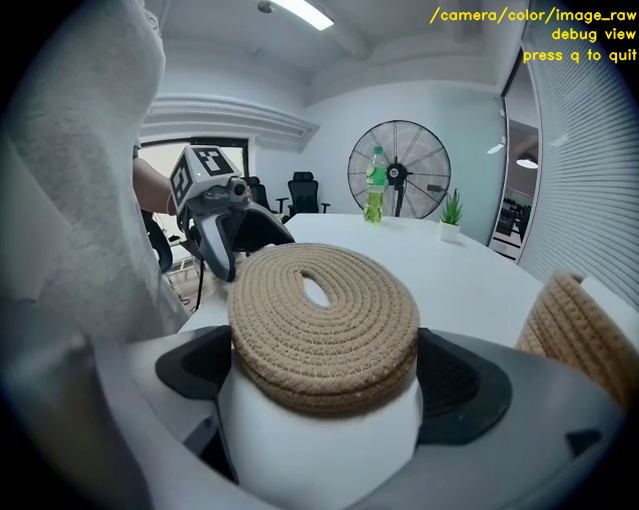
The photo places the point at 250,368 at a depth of 7.9 cm.
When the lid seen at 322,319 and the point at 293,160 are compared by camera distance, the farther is the point at 293,160.
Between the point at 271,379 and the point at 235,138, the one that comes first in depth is the point at 271,379.
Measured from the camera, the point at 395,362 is 7.7 cm away.
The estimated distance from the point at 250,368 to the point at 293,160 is 325.7 cm.
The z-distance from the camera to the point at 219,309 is 14.2 cm.
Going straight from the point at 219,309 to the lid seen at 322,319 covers 11.4 cm.
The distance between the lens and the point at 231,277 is 14.2 cm.
